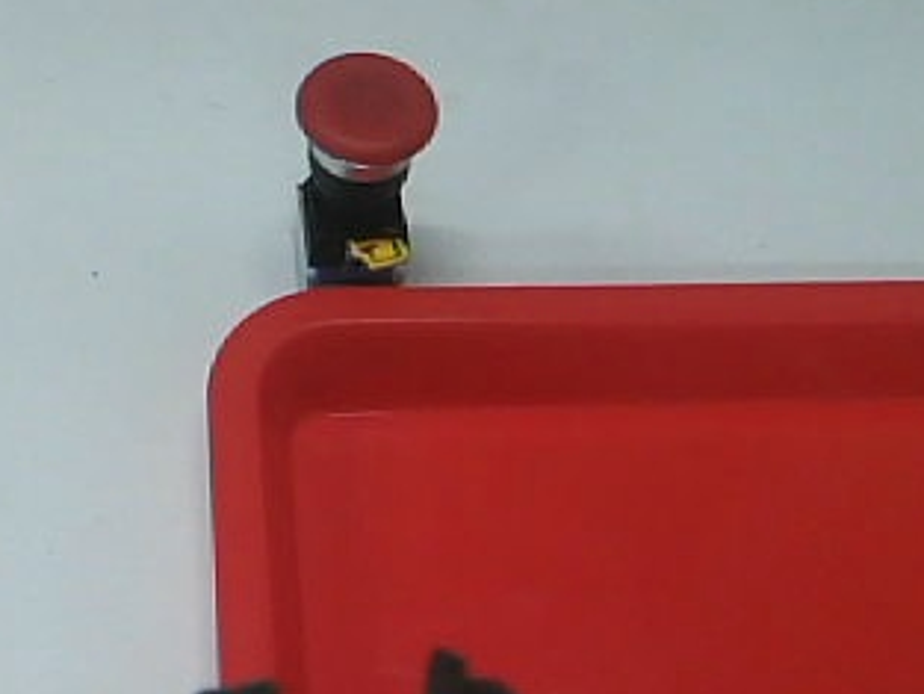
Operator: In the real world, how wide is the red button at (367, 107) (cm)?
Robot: The real-world width of the red button at (367, 107) is close to 3.7 centimeters.
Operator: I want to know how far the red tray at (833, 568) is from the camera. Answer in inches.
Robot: The estimated depth of the red tray at (833, 568) from the camera is 16.2 inches.
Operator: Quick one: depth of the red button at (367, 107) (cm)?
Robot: The z-distance from the camera to the red button at (367, 107) is 38.7 centimeters.
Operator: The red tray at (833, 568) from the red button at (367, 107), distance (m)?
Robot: The direct distance between the red tray at (833, 568) and the red button at (367, 107) works out to 0.184 meters.
